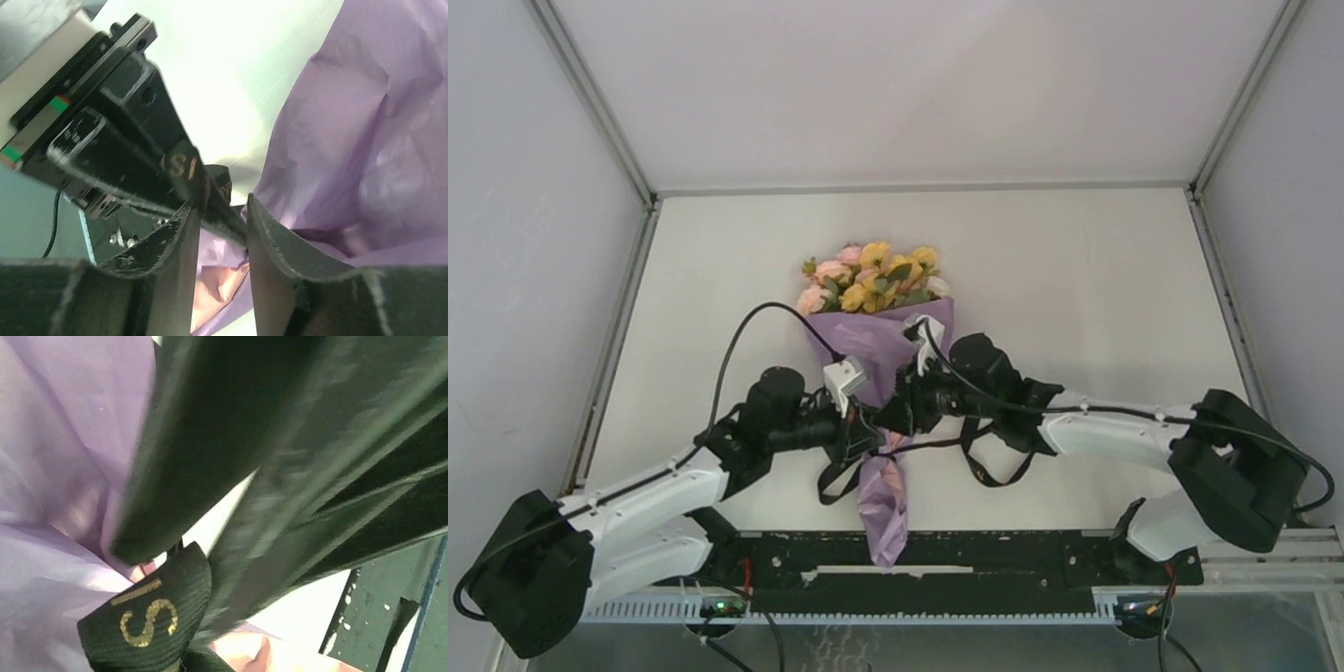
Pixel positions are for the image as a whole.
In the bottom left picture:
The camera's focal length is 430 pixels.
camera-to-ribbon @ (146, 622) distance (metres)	0.08
